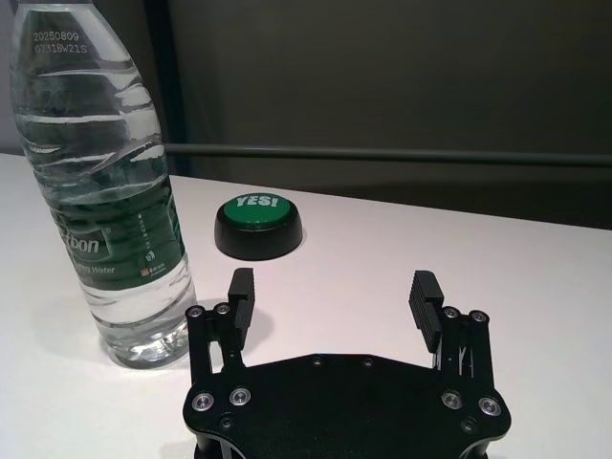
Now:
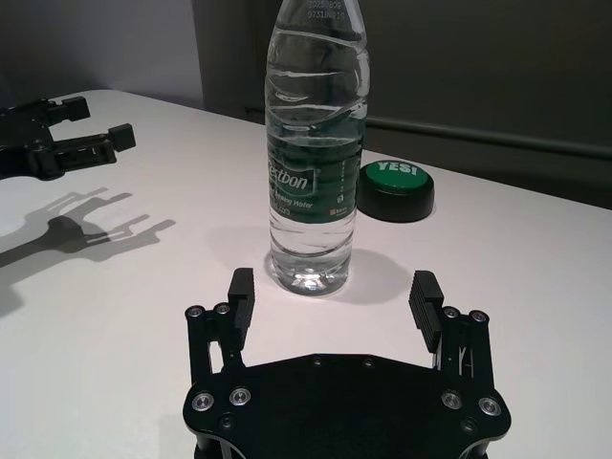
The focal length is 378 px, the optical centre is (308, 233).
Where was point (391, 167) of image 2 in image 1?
[250, 202]
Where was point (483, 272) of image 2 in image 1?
[353, 300]
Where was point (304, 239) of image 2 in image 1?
[122, 308]
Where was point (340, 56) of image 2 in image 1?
[90, 94]
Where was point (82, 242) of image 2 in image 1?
out of view
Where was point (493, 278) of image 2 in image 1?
[363, 305]
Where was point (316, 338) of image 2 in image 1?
[152, 423]
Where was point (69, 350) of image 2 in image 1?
out of view
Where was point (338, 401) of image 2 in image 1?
on the gripper
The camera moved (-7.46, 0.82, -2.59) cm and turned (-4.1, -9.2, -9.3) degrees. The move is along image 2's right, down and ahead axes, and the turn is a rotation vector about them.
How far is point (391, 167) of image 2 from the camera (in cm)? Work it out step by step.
Same point in image 1: (250, 202)
Lens distortion: small
Corrected for the turn = (250, 202) rotated by (4.1, 9.2, 9.3) degrees = (319, 171)
Parallax in x = 319 - 391 = -72 px
Pixels from centre = 319 - 308 = 11 px
Depth = (focal length * move right - pixels from centre * move ahead) / parallax = (378 * (-7.46) - 11 * (-2.59)) / (-72) = (-2819.88 - (-28.49)) / (-72) = -2791.39 / (-72) = 38.8 cm
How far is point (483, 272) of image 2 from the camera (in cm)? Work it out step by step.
Same point in image 1: (353, 300)
Lens distortion: small
Corrected for the turn = (353, 300) rotated by (4.1, 9.2, 9.3) degrees = (406, 286)
Parallax in x = 406 - 483 = -77 px
Pixels from centre = 406 - 308 = 98 px
Depth = (focal length * move right - pixels from centre * move ahead) / parallax = (378 * (-7.46) - 98 * (-2.59)) / (-77) = (-2819.88 - (-253.82)) / (-77) = -2566.06 / (-77) = 33.3 cm
